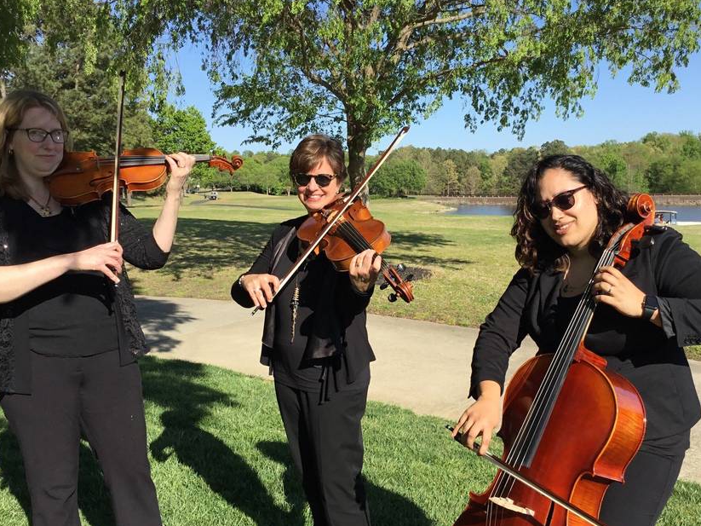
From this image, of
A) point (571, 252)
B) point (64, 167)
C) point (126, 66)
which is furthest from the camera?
point (126, 66)

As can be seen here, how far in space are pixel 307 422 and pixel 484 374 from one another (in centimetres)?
78

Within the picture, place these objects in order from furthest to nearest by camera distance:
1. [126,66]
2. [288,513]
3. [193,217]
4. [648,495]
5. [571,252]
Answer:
[193,217] > [126,66] > [288,513] > [571,252] > [648,495]

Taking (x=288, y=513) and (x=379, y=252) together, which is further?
(x=288, y=513)

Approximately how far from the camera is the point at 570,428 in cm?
179

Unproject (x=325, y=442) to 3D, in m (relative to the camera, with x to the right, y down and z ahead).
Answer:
(-0.10, 0.72, 2.42)

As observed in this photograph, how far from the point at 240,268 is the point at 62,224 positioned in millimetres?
10895

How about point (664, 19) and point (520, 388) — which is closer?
point (520, 388)

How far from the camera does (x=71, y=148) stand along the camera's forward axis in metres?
2.85

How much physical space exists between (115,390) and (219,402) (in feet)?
8.67

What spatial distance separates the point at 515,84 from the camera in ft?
39.8

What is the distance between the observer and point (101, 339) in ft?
7.91

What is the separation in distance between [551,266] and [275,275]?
1.14 m

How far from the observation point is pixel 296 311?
2503 mm

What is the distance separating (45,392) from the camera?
2.33m

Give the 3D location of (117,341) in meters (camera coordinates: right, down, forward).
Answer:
(-0.94, 0.32, 2.46)

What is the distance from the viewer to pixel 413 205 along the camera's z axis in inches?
2272

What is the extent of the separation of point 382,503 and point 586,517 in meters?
1.97

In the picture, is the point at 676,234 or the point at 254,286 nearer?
the point at 676,234

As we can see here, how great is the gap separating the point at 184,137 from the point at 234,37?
3876 centimetres

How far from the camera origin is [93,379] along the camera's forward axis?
2407 mm

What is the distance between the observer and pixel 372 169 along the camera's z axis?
272 cm

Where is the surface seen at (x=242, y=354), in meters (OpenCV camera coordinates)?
(-1.20, 1.01, 6.71)
